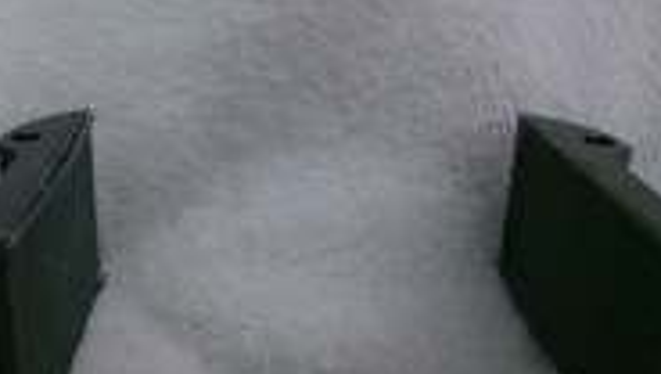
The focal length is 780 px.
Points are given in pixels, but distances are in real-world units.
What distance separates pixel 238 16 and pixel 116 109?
0.028 metres

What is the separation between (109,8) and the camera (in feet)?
0.462

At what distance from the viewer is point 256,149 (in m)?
0.137

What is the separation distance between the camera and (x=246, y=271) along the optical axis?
129mm

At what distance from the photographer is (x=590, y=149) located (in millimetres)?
100

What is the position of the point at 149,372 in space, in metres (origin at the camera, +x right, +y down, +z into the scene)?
(-0.028, 0.029, 0.120)

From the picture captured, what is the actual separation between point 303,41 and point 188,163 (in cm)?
3.0

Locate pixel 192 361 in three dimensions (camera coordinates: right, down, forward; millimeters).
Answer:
(-22, 27, 122)

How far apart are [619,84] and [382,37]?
0.039 meters

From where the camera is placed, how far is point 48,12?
0.460 feet

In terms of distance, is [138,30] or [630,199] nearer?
[630,199]

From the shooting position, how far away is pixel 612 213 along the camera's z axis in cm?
8.7

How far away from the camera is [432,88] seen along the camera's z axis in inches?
5.33

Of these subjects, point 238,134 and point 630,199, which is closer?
point 630,199

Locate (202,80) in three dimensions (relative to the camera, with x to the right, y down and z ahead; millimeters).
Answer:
(-23, -19, 136)

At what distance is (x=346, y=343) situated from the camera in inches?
4.75

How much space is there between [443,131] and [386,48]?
18 mm

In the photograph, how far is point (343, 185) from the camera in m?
0.134

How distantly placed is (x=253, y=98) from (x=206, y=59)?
0.036 feet
